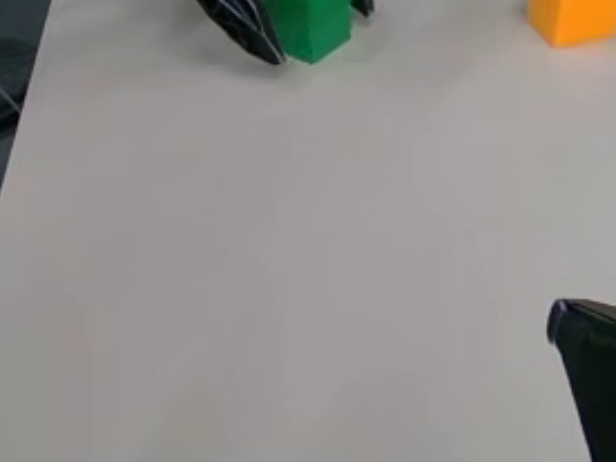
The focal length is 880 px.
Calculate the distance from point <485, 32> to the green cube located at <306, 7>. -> 9.3 cm
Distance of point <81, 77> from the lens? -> 43.3 cm
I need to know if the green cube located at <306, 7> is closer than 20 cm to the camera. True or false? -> False
